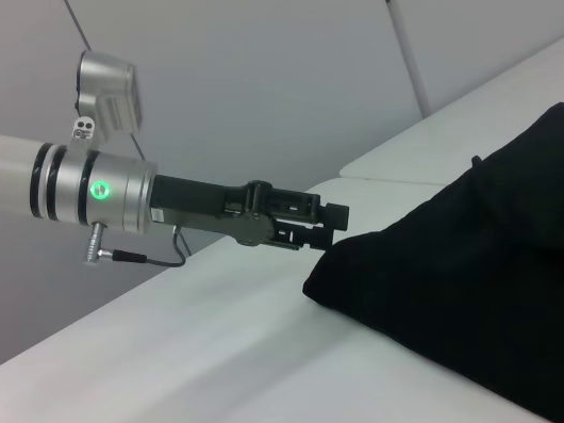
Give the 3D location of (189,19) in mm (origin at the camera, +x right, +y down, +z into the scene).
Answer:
(-118, -246, 838)

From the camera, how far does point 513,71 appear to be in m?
1.005

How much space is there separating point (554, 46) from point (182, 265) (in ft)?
2.282

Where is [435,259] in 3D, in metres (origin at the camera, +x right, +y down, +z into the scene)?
(0.125, 0.039, 0.525)

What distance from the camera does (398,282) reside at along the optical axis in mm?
510

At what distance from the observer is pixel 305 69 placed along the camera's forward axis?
90.2 centimetres

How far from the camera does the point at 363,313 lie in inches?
19.06

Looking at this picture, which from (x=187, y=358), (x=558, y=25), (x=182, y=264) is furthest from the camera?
(x=558, y=25)

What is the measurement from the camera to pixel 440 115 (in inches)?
37.25

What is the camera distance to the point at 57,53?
0.823m

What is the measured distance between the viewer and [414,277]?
509mm

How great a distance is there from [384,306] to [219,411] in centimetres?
14.3

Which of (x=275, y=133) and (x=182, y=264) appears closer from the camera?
(x=182, y=264)

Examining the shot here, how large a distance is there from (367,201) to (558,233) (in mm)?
266

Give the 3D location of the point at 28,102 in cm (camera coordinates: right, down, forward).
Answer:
(-32.0, -13.7, 82.3)

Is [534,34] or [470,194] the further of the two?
[534,34]

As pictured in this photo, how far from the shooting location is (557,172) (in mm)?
590

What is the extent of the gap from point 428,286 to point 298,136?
18.42 inches

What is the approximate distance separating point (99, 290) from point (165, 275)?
16.4cm

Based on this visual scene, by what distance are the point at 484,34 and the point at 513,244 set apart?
596mm

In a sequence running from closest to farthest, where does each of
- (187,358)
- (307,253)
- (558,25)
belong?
(187,358) < (307,253) < (558,25)

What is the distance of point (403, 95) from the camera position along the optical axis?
964mm

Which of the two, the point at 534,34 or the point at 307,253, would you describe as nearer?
the point at 307,253
